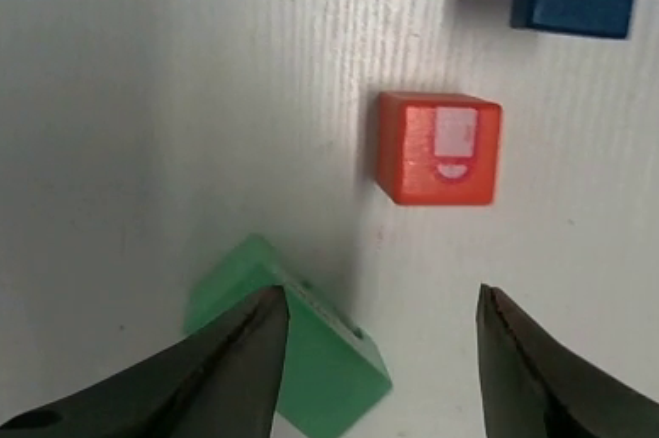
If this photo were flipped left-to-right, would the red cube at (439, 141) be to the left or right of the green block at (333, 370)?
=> Left.
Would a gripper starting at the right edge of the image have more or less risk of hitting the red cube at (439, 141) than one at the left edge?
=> More.
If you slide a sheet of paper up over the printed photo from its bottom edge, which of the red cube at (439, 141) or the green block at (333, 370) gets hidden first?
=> The green block.
